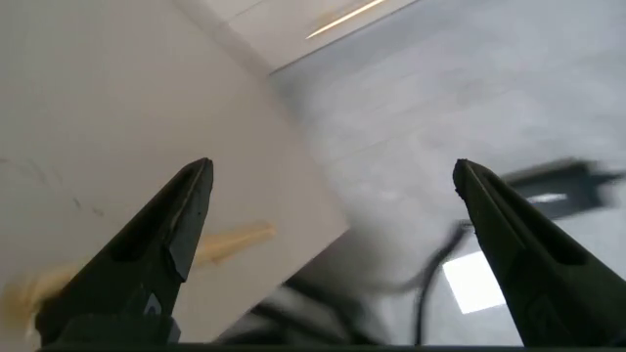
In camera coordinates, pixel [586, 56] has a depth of 674mm.
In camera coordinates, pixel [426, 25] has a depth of 718mm.
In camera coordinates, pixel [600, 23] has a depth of 664mm.
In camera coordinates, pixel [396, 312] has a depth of 762mm.
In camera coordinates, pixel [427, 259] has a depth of 747mm.
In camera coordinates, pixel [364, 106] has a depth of 763mm.
